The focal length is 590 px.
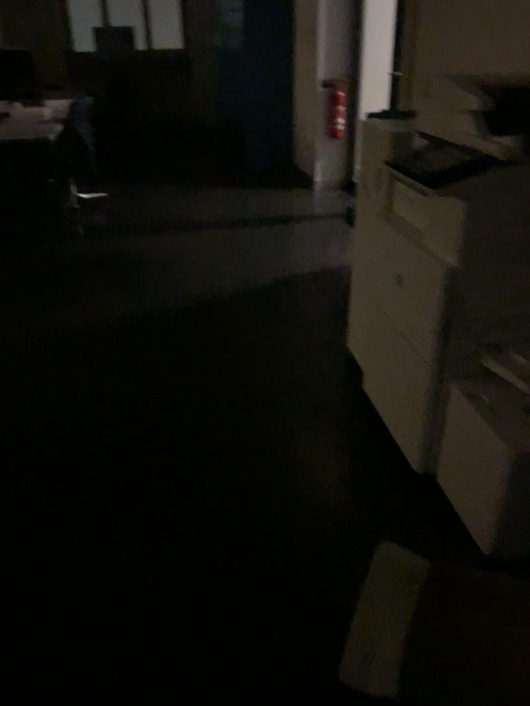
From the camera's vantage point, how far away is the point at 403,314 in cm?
183

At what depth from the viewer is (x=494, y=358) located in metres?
1.70

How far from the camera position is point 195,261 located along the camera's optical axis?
3.91 meters

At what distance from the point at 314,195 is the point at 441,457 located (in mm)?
3437

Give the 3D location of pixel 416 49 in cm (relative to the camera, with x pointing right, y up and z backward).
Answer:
(79, 153, -305)

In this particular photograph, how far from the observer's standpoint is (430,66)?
2.93 meters

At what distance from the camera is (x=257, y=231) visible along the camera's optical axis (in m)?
4.39

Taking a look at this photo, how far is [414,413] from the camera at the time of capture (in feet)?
6.10

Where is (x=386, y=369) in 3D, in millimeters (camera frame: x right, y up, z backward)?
(411, -81, -1975)

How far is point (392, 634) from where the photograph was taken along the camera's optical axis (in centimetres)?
116

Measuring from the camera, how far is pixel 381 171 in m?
2.05

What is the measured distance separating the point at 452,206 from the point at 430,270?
191 mm

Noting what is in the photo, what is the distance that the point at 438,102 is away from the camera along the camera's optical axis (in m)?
1.80

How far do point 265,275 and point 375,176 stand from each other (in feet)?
5.35

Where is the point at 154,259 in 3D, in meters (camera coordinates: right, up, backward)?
(-0.74, 0.58, -3.98)
